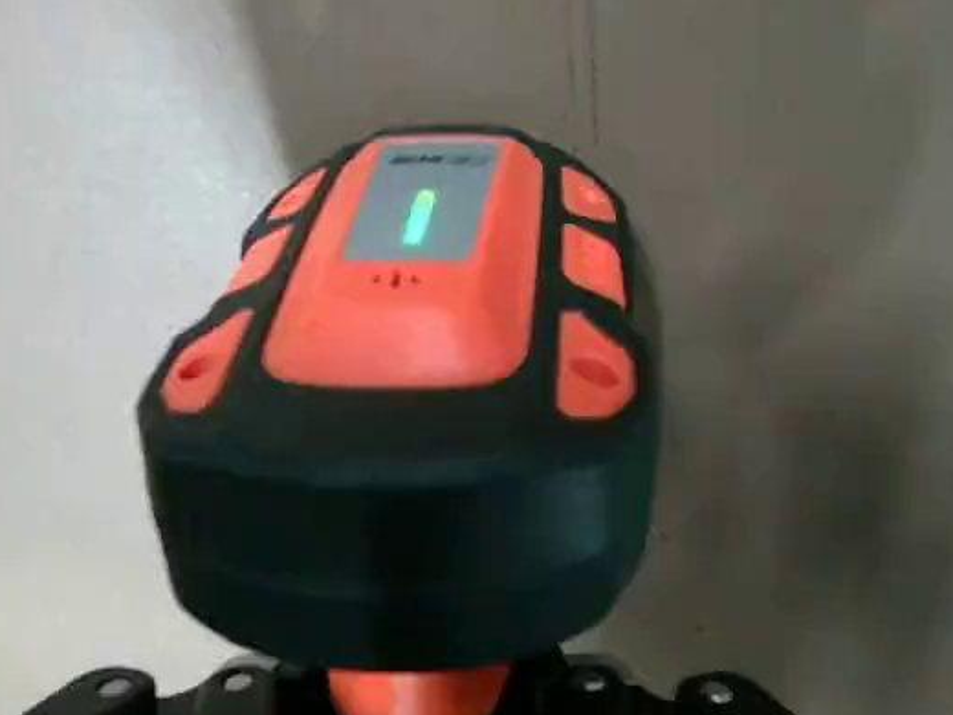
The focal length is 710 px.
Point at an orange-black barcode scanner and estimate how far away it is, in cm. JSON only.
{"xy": [400, 428], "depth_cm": 7.2}
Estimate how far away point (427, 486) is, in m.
0.068
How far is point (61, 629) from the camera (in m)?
0.268
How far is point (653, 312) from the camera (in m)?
0.187
